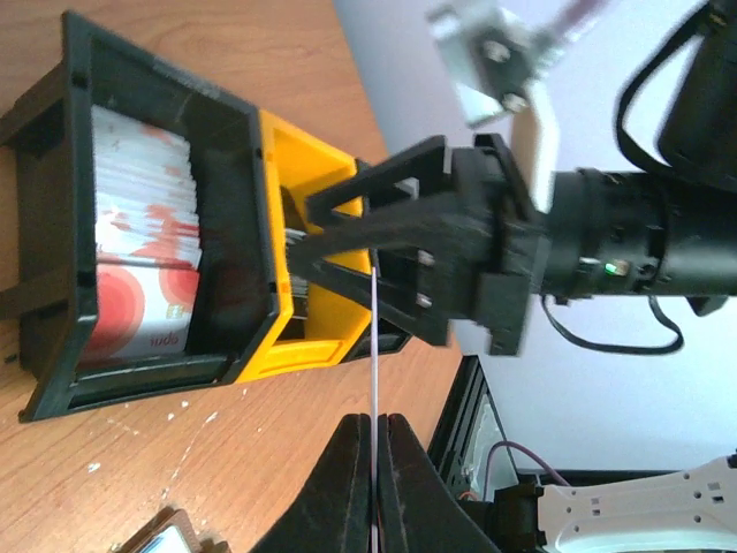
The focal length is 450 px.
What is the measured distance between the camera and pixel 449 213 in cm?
16.3

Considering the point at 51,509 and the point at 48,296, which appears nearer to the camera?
the point at 48,296

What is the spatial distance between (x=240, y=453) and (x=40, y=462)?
0.132 meters

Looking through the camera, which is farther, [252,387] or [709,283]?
[252,387]

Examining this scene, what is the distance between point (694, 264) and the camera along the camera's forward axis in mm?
178

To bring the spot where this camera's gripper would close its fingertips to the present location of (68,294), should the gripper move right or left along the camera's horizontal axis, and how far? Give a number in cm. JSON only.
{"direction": "left", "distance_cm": 12.2}

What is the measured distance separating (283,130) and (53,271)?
0.585 ft

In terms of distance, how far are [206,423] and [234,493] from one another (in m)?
0.056

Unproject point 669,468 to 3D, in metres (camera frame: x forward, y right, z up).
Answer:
(0.742, 0.508, -0.318)

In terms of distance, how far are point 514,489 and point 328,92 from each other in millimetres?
517

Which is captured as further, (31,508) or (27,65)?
(27,65)

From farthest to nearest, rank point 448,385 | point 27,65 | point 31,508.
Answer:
point 448,385 > point 27,65 > point 31,508

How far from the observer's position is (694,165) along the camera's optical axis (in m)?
0.166

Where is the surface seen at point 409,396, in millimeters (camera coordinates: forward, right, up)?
(572, 57, -151)

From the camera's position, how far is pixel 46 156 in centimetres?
21.9

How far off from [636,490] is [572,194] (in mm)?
368

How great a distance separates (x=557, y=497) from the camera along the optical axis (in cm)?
47.6

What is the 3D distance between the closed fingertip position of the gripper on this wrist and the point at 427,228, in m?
0.091

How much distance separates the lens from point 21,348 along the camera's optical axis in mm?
223

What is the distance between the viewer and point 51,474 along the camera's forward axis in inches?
8.86

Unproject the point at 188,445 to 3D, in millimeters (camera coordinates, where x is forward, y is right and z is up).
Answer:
(294, -116, -110)

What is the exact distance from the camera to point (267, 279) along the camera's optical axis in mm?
277

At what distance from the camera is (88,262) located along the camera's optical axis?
0.185 meters

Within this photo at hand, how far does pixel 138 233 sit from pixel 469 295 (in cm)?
19.7

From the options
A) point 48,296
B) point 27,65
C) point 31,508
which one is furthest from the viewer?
point 27,65

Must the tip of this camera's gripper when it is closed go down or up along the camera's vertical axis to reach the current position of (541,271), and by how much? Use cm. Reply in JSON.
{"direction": "up", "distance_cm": 3.7}

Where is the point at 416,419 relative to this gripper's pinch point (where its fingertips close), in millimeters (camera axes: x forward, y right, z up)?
(481, 65, -147)
